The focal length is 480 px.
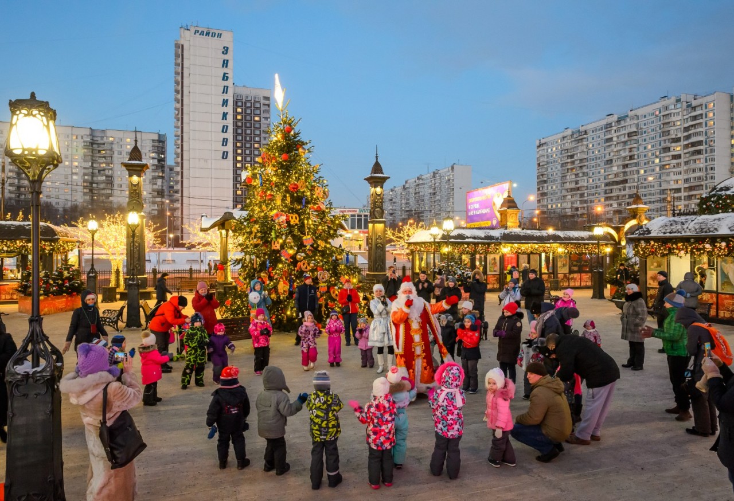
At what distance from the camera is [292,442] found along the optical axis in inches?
232

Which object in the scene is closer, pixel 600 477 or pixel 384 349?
pixel 600 477

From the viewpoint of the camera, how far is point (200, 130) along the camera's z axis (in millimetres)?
71875

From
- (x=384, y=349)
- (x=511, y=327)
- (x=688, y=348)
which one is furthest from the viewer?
(x=384, y=349)

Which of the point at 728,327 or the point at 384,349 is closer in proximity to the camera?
the point at 384,349

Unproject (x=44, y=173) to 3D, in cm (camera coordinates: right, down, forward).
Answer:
(-303, -72, 447)

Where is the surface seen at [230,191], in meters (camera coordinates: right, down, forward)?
(-21.08, -9.15, 73.31)

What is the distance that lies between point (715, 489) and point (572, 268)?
83.7 ft

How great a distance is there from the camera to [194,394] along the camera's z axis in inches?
312

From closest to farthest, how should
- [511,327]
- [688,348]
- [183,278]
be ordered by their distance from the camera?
1. [688,348]
2. [511,327]
3. [183,278]

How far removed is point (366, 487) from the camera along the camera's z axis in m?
4.75

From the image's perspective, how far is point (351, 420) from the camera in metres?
6.68

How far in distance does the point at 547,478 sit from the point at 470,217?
3549 cm

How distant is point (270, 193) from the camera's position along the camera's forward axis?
13414 millimetres

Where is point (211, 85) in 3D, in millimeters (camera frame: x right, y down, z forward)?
(-23768, -25350, 72875)

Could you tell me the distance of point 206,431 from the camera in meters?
6.34

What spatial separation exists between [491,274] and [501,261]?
0.95 meters

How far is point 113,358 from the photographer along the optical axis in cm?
592

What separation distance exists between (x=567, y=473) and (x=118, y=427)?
444cm

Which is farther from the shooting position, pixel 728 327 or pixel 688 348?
pixel 728 327

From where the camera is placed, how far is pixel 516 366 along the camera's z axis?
9.64 meters

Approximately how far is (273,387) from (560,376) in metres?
3.43

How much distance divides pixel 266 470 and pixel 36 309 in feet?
9.02
